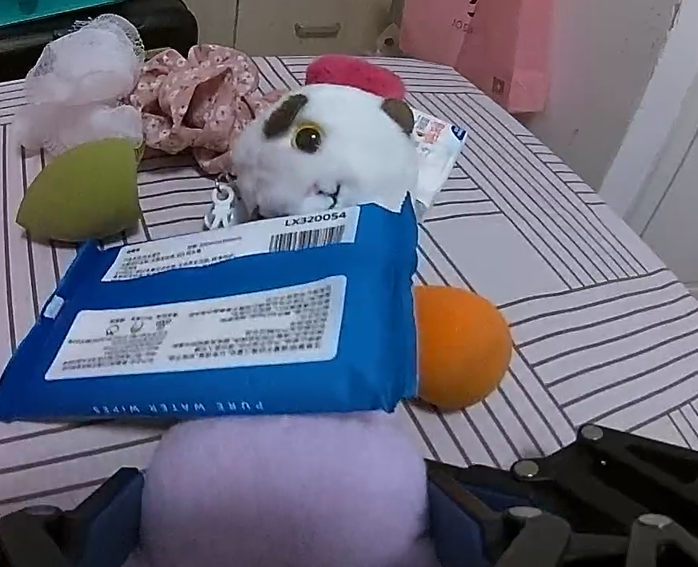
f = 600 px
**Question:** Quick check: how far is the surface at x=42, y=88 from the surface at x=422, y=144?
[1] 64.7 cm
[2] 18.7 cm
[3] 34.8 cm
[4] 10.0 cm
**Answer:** [2] 18.7 cm

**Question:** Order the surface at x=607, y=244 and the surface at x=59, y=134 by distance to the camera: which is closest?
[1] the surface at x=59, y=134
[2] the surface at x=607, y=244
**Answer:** [1] the surface at x=59, y=134

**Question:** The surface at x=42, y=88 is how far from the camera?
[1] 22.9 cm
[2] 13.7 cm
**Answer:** [1] 22.9 cm

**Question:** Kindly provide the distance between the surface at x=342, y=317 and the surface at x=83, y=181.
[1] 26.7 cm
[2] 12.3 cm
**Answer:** [2] 12.3 cm

